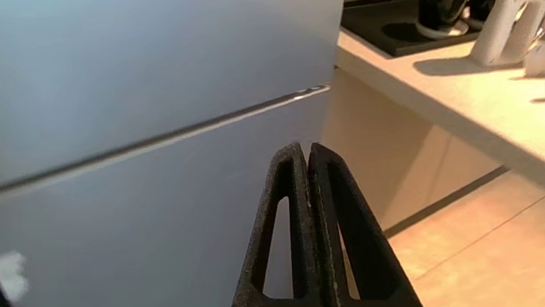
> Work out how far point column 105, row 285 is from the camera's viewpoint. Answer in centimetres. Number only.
76
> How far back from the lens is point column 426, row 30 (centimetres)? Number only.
90
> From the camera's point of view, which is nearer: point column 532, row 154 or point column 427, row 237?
point column 532, row 154
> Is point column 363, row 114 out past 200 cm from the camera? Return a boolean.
False
